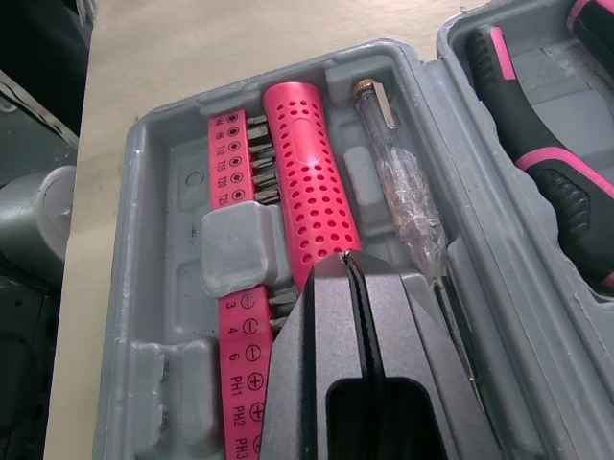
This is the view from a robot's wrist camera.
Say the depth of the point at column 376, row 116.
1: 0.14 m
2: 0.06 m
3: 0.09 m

1: 0.14 m

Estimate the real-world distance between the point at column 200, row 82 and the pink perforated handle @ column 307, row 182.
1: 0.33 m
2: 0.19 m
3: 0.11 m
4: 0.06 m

3: 0.11 m

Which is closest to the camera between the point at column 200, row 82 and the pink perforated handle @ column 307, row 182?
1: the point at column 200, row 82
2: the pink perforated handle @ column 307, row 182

2: the pink perforated handle @ column 307, row 182

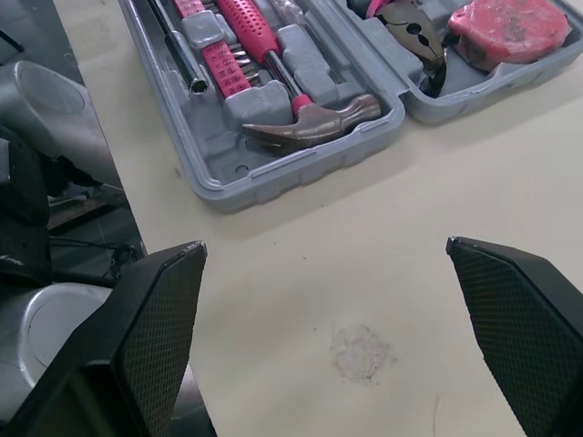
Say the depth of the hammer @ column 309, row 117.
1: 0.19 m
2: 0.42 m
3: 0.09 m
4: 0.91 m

1: 0.19 m

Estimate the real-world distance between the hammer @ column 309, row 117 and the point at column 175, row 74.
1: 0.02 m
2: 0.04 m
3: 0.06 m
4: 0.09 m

4: 0.09 m

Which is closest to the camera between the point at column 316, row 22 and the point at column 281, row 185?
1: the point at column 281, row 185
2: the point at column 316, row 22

1: the point at column 281, row 185

